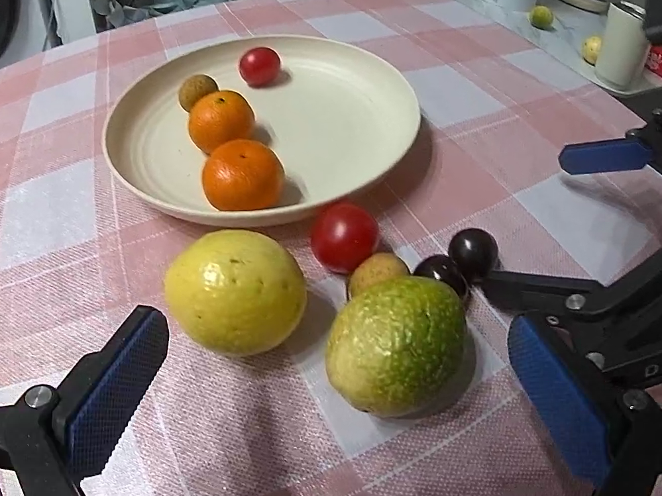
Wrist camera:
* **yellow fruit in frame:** true
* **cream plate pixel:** (348, 122)
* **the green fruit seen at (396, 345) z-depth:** 0.11 metres
